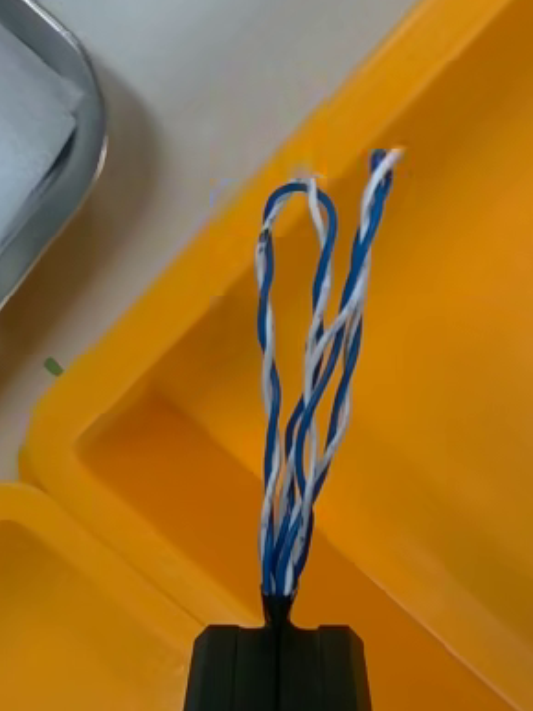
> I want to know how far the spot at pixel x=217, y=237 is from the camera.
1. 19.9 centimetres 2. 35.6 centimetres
1. 19.9 centimetres
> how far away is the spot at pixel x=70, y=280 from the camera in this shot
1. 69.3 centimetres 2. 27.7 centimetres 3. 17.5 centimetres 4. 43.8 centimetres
2. 27.7 centimetres
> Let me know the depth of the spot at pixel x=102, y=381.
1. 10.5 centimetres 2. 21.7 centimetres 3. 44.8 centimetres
2. 21.7 centimetres
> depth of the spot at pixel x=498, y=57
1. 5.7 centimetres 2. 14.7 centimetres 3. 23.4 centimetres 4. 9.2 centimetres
3. 23.4 centimetres
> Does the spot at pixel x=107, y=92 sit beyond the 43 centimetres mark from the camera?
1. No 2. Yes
1. No
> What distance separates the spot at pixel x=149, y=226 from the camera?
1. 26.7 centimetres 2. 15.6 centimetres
1. 26.7 centimetres
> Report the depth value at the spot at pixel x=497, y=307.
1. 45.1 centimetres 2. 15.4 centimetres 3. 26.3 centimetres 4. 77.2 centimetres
3. 26.3 centimetres
